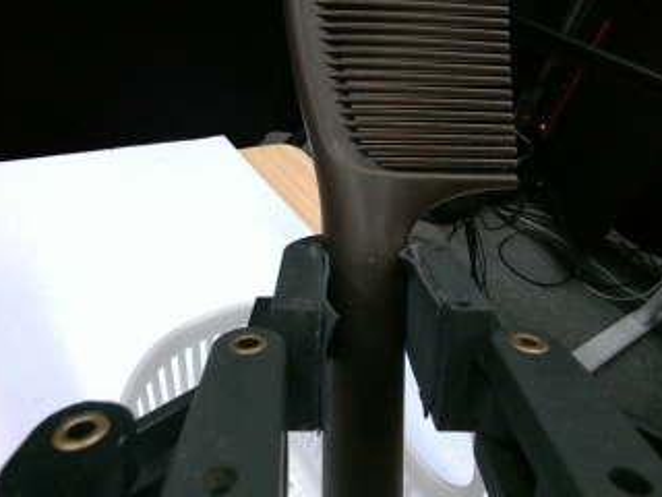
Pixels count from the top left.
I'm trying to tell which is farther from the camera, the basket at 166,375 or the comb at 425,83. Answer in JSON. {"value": "basket"}
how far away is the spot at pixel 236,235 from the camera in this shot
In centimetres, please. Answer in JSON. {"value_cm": 38.3}
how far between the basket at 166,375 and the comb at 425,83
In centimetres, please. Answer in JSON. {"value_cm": 15.4}
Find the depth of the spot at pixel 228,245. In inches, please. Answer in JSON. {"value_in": 14.6}
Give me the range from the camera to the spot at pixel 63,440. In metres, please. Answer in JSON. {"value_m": 0.057}
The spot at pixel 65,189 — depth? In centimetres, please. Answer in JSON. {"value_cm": 37.7}
